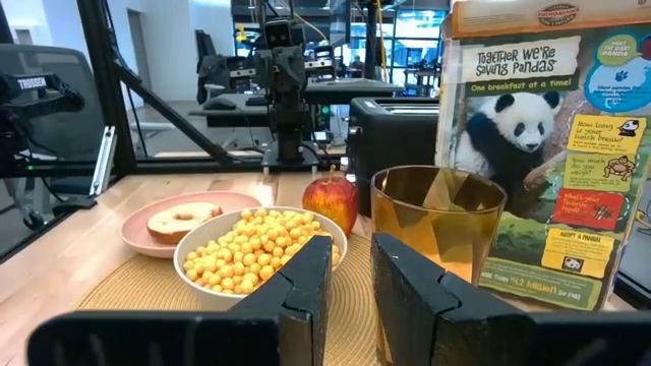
<question>What is the depth value of the spot at pixel x=616, y=171?</question>
<answer>10.8in</answer>
<question>What is the depth value of the spot at pixel x=305, y=59?</question>
<answer>22.3in</answer>
<question>What is the depth value of the spot at pixel x=274, y=87?</question>
<answer>22.0in</answer>
<question>What is the depth value of the spot at pixel x=324, y=254?</question>
<answer>3.4in</answer>
<question>What is the depth value of the spot at pixel x=430, y=130?</question>
<answer>19.1in</answer>
<question>What is the depth value of the spot at pixel x=318, y=142?</question>
<answer>34.2in</answer>
